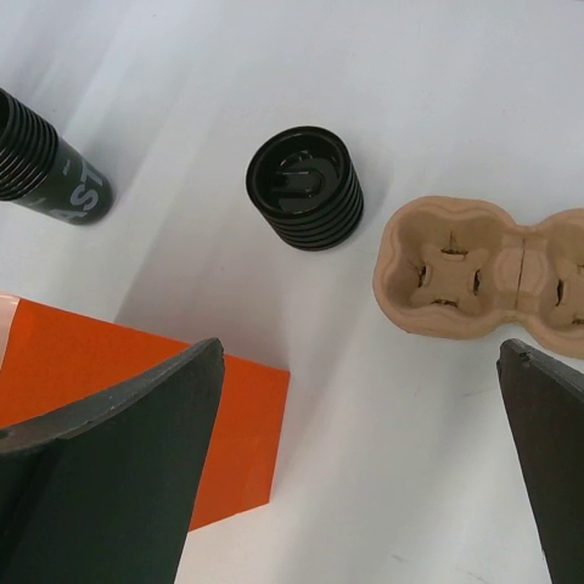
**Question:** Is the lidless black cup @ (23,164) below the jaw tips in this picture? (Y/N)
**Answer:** N

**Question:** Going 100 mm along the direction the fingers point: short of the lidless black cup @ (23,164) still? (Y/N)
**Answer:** Y

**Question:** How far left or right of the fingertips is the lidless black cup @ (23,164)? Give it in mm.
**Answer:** left 298 mm

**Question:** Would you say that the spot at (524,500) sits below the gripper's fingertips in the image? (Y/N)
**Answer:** Y

